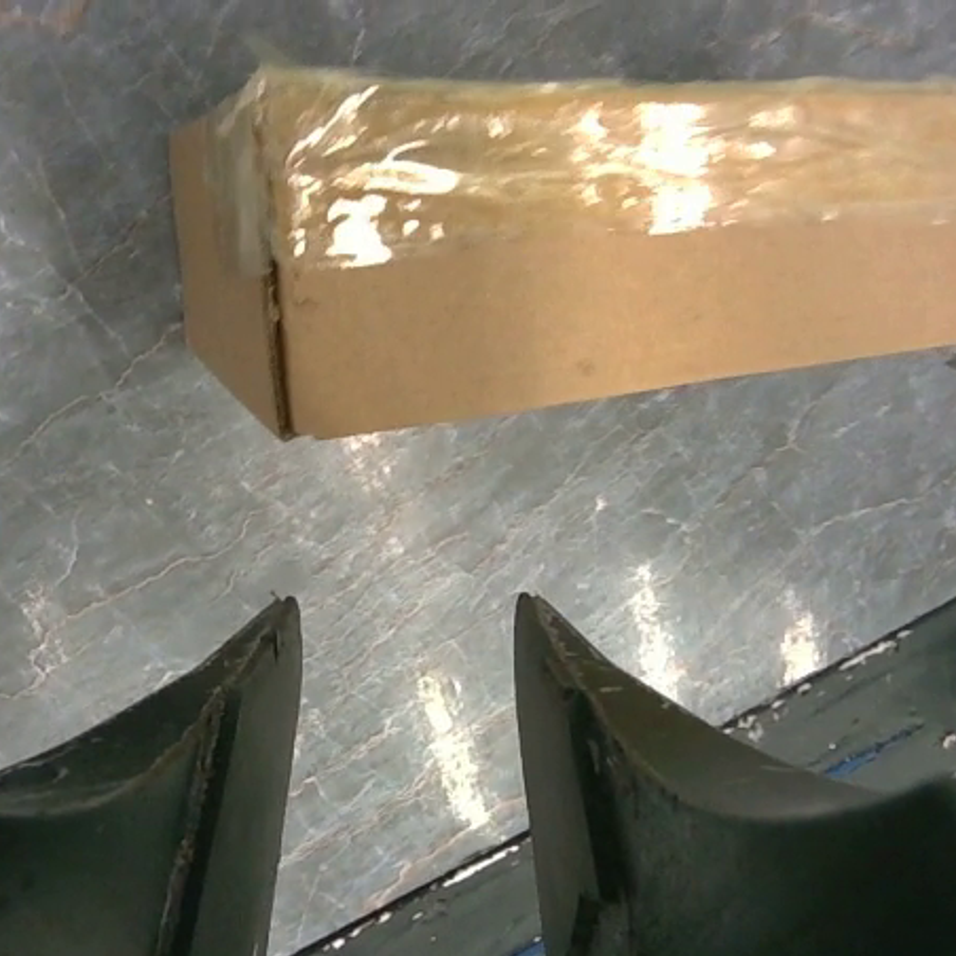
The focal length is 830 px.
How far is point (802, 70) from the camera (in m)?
0.251
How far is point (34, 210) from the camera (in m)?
0.184
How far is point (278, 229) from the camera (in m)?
0.117
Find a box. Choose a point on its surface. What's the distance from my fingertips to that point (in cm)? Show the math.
Where the fingertips would meet: at (403, 618), depth ≈ 14.9 cm
Box: at (616, 276), depth ≈ 14.1 cm
Forward = object depth − fingertip depth = 14.1 − 14.9 = -0.8 cm
Right of the fingertips ≈ 3.6 cm
Down from the fingertips ≈ -5.9 cm
Total distance = √(forward² + right² + down²) = √((-0.8)² + 3.6² + (-5.9)²) = 7.0 cm
